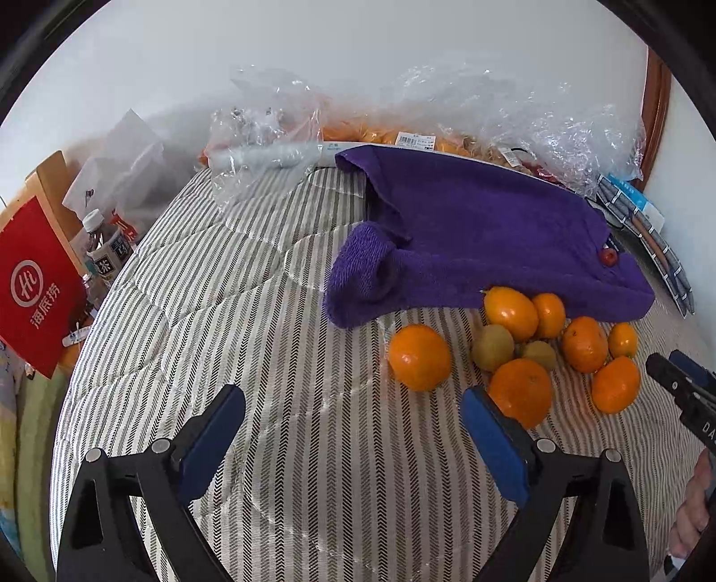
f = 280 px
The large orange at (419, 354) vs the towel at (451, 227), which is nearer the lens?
The large orange.
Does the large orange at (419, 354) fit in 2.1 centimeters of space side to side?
No
